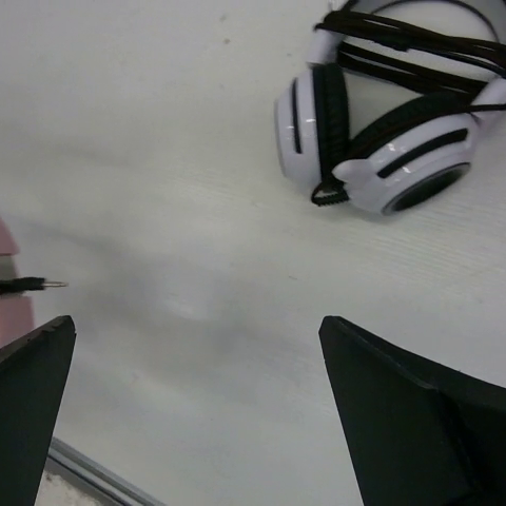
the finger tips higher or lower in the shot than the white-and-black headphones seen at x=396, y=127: lower
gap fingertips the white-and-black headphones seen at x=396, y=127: 0.204 metres
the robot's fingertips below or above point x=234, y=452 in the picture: above
